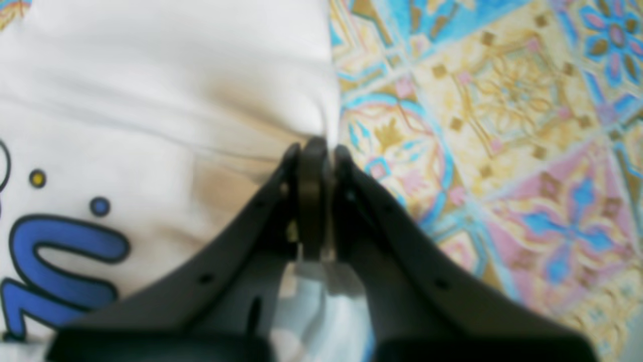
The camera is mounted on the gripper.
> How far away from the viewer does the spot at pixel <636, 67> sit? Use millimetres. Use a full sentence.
From the lens, the spot at pixel <636, 67> is about 161 mm away.
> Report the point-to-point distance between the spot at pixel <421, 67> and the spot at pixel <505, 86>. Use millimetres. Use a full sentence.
As the crow flies, the spot at pixel <421, 67> to the spot at pixel <505, 86> is 51 mm.
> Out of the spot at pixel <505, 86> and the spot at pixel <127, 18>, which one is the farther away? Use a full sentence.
Of the spot at pixel <505, 86> and the spot at pixel <127, 18>, the one sitting further away is the spot at pixel <505, 86>.
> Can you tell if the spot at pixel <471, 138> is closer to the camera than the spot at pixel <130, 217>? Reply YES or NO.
NO.
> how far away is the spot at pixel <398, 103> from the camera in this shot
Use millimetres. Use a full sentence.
The distance between the lens and the spot at pixel <398, 103> is 156 mm.
